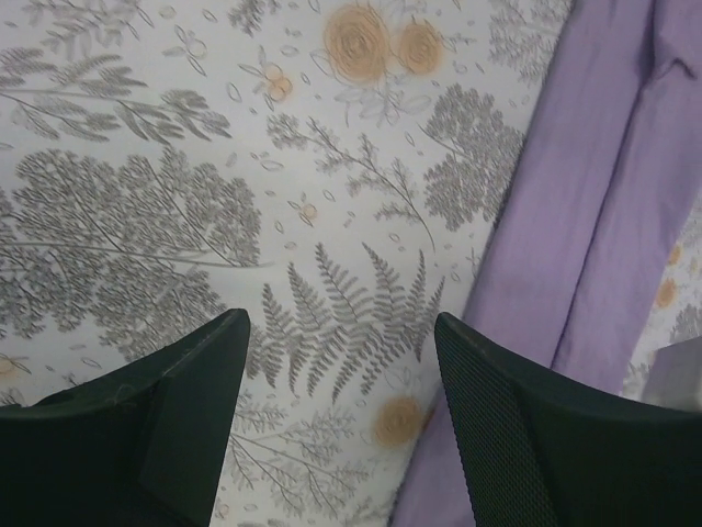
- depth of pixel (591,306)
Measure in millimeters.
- about 370 mm
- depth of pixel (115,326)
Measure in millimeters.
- about 203 mm
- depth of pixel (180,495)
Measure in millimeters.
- about 91 mm
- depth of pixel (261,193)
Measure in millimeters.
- about 222 mm
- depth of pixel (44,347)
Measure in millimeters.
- about 191 mm
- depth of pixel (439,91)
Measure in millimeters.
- about 259 mm
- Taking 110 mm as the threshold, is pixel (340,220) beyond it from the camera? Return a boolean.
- true
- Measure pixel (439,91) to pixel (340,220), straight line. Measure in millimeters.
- about 100 mm
